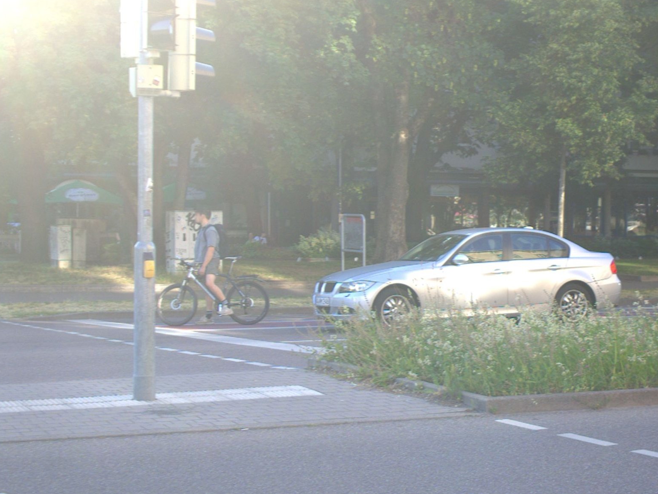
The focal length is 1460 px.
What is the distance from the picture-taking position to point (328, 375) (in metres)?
12.7

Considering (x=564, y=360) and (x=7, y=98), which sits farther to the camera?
(x=7, y=98)

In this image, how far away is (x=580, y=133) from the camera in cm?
2908

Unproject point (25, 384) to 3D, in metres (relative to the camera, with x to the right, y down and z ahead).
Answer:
(-2.60, 1.17, 12.57)

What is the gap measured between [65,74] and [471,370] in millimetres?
18503

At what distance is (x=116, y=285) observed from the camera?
3158 centimetres

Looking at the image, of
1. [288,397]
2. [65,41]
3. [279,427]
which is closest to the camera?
[279,427]

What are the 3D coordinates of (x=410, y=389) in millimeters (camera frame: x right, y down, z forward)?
(647, 1117, 11528)

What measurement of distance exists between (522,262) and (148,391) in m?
9.50

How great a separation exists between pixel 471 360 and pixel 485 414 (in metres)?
1.06

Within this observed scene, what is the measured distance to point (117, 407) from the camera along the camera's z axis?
10902mm

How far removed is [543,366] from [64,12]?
741 inches

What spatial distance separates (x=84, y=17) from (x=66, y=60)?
90 centimetres

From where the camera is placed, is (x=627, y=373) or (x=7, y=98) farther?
(x=7, y=98)

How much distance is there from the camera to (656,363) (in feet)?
36.5

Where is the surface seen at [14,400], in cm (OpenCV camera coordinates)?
(-242, 117, 1127)

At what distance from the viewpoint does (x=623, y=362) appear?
11458mm

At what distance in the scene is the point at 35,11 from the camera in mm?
28218

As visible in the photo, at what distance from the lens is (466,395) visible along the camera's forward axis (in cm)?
1077

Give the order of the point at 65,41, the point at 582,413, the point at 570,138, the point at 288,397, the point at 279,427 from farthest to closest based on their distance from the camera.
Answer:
the point at 570,138 → the point at 65,41 → the point at 288,397 → the point at 582,413 → the point at 279,427

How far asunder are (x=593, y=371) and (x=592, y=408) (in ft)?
1.97

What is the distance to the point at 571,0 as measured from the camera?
1156 inches

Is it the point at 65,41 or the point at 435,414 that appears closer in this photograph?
the point at 435,414
